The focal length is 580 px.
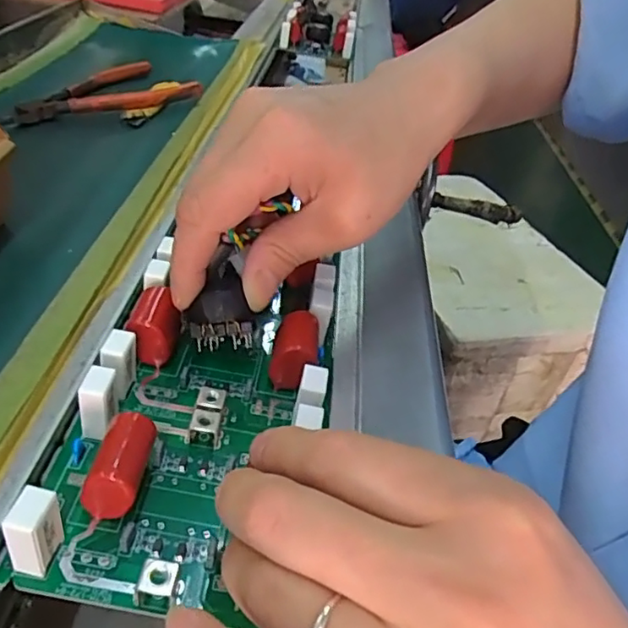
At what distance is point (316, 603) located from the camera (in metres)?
0.120

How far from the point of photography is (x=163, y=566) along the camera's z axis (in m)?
0.163

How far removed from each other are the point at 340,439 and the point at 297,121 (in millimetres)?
115

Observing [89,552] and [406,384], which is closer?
[89,552]

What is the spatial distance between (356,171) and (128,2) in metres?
0.593

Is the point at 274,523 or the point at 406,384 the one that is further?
the point at 406,384

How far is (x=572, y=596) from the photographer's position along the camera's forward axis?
0.119 metres

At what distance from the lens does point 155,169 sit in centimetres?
34.6

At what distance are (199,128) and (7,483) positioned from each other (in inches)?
11.89

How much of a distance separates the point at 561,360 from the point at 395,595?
2.424ft

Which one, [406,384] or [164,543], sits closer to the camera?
[164,543]

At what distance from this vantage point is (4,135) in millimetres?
264

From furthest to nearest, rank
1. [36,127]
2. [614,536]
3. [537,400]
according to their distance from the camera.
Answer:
[537,400]
[36,127]
[614,536]

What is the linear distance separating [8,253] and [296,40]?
535mm

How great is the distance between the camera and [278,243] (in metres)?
0.231

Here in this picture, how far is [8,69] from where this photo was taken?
0.472 m

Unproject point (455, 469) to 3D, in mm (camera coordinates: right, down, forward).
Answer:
(32, 36, 134)

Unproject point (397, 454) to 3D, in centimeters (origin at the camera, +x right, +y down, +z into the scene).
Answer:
(2.0, 3.4, 14.0)

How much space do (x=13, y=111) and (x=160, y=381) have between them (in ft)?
0.935

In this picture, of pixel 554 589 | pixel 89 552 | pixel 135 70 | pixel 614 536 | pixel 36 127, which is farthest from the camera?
pixel 135 70

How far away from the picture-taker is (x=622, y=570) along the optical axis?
20.5 cm

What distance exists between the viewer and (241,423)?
223 mm

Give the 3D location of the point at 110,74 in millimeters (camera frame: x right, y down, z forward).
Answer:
(-173, -202, 482)
